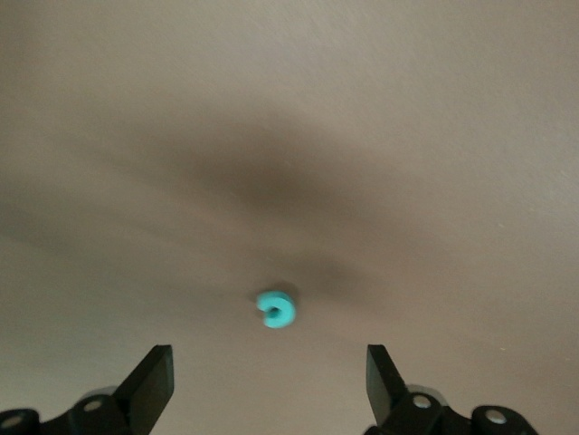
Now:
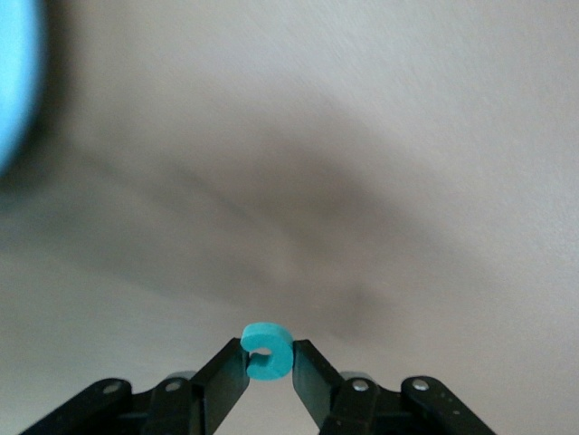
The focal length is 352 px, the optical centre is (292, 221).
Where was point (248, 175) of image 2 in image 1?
[152, 83]
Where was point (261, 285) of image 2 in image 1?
[185, 185]
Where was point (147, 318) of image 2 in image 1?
[92, 234]
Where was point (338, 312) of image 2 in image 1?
[256, 200]
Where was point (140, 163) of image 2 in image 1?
[56, 85]
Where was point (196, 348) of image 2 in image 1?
[142, 255]
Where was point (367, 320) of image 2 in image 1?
[282, 204]
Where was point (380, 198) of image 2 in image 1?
[268, 88]
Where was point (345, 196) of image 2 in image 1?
[238, 90]
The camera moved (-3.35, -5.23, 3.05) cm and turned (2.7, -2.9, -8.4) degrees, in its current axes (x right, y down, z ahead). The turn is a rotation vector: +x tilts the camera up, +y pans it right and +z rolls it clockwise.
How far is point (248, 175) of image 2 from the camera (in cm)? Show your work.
Same point in image 1: (152, 83)
Lens distortion: small
With the camera's turn undone = (152, 83) rotated by (-2.7, 2.9, 8.4) degrees = (194, 87)
Parallax in y = 87 - 175 = -88 px
Pixels from centre = 87 - 221 = -134 px
Depth = (focal length * move down - pixels from centre * move ahead) / parallax = (352 * (-5.23) - (-134) * 3.05) / (-88) = (-1840.96 - (-408.7)) / (-88) = -1432.26 / (-88) = 16.3 cm
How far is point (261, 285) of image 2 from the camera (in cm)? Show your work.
Same point in image 1: (185, 185)
Lens distortion: small
With the camera's turn undone = (185, 185) rotated by (-2.7, 2.9, 8.4) degrees = (210, 188)
Parallax in y = 188 - 285 = -97 px
Pixels from centre = 188 - 221 = -33 px
Depth = (focal length * move down - pixels from centre * move ahead) / parallax = (352 * (-5.23) - (-33) * 3.05) / (-97) = (-1840.96 - (-100.65)) / (-97) = -1740.31 / (-97) = 17.9 cm
